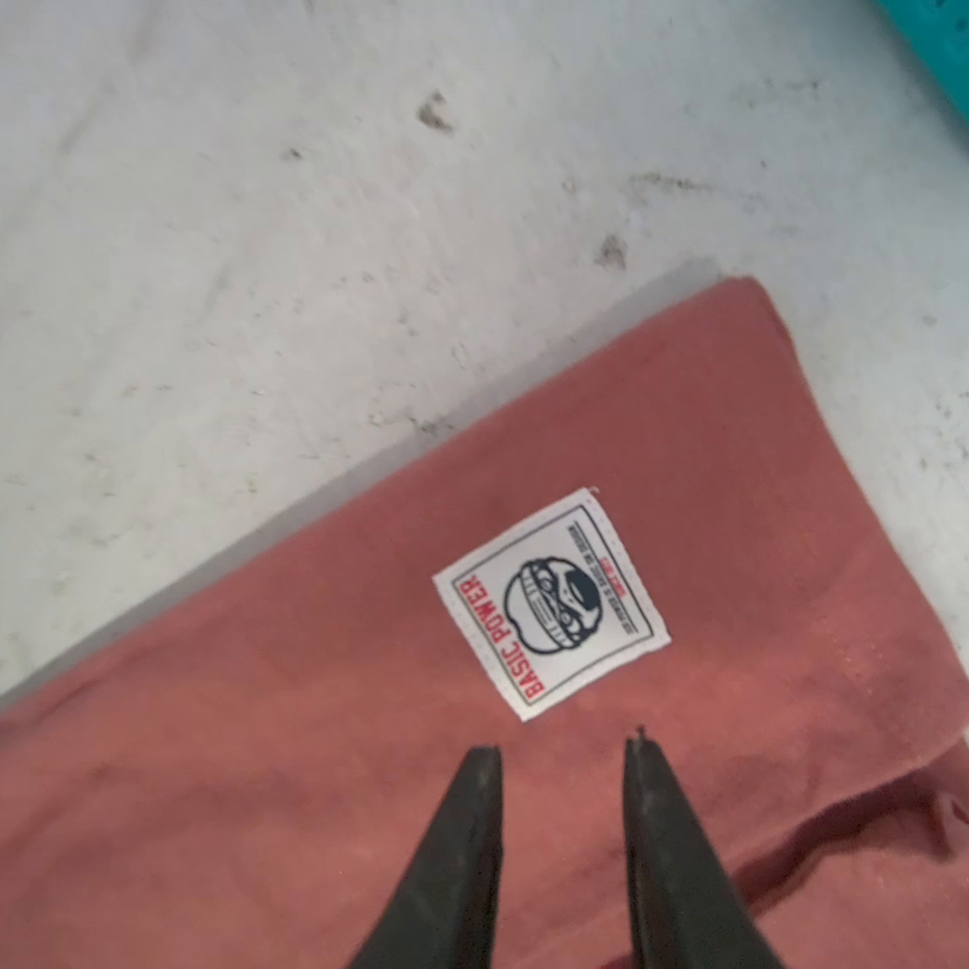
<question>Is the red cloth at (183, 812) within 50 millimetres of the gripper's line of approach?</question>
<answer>No.</answer>
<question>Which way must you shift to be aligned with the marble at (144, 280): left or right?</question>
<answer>left</answer>
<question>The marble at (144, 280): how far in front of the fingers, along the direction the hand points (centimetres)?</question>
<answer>8.4</answer>
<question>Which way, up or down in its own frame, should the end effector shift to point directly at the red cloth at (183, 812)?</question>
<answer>down</answer>
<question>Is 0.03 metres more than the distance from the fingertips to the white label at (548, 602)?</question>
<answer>No.</answer>
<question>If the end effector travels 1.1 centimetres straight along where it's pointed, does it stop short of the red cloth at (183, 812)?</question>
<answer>Yes.</answer>
